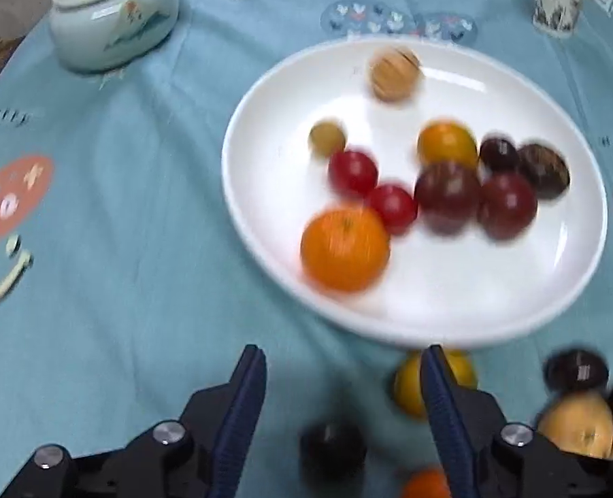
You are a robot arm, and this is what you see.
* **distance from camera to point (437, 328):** 20.3 centimetres.
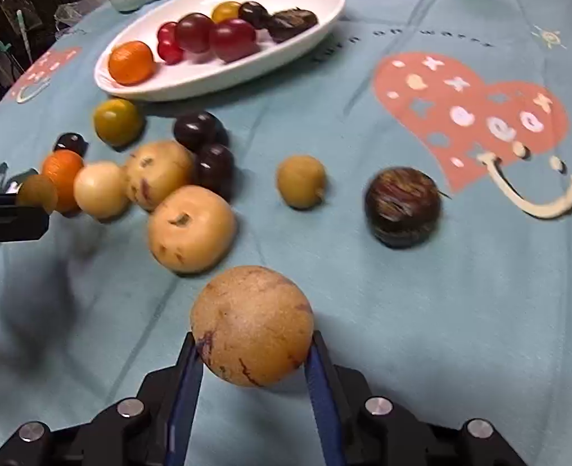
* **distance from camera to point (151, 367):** 15.3 centimetres.
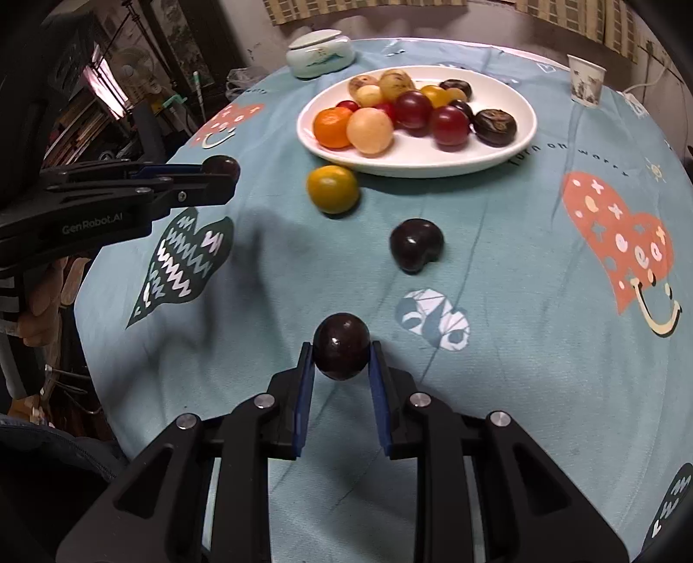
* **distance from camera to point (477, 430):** 6.6 centimetres.
